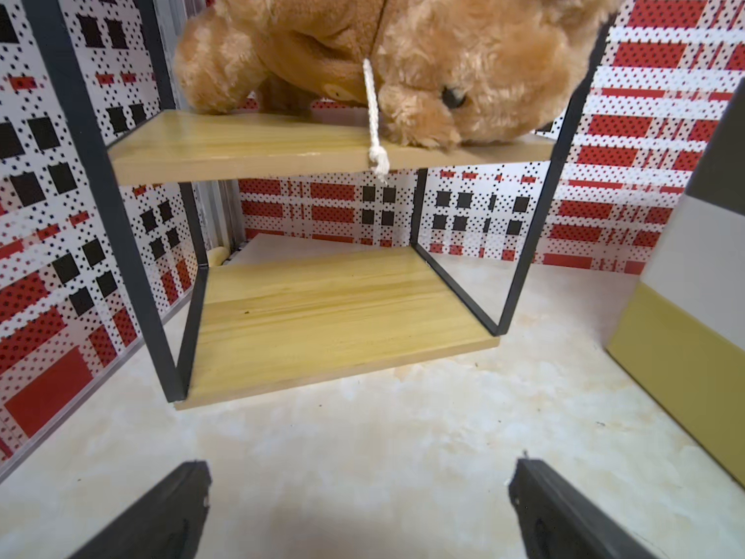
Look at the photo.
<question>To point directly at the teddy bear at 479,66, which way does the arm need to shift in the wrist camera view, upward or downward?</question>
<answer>up</answer>
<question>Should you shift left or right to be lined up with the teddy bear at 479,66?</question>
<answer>right</answer>
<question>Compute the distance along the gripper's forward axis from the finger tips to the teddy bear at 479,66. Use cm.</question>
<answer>13.2 centimeters</answer>
